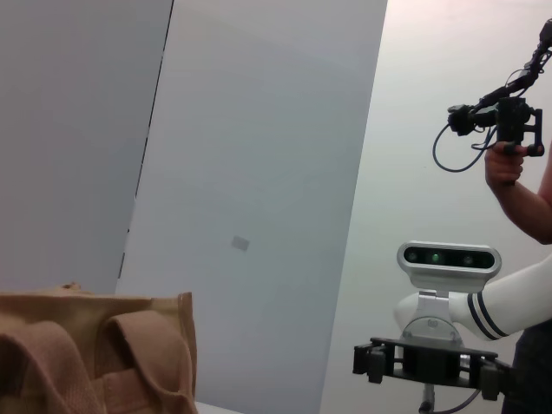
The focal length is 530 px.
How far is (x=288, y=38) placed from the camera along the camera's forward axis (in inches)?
36.27

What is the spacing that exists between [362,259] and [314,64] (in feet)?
2.352

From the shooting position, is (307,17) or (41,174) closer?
(41,174)

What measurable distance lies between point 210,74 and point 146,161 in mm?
182

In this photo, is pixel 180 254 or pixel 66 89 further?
pixel 180 254

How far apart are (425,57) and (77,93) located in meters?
1.106

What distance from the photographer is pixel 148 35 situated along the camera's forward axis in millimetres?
829

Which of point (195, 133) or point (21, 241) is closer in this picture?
point (21, 241)

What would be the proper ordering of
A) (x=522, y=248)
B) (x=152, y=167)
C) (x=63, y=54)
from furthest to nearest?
1. (x=522, y=248)
2. (x=152, y=167)
3. (x=63, y=54)

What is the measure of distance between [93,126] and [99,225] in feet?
0.515

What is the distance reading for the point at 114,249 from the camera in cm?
86.8

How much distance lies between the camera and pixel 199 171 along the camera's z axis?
2.940 ft

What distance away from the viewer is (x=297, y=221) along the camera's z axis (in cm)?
94.1

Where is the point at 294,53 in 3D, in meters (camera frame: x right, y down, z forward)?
(0.032, -0.268, 0.925)

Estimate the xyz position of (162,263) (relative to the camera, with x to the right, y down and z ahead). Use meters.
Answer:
(-0.192, 0.096, 0.893)

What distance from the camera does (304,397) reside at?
94.6cm

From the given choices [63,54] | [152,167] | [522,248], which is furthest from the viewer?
[522,248]

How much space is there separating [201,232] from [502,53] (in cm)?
104.5

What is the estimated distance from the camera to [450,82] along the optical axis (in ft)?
4.921

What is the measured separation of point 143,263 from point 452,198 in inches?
36.54

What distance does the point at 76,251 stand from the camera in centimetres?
77.5

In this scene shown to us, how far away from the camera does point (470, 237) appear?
145.4cm

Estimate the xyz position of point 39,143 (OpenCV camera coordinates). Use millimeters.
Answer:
(-293, -79, 657)
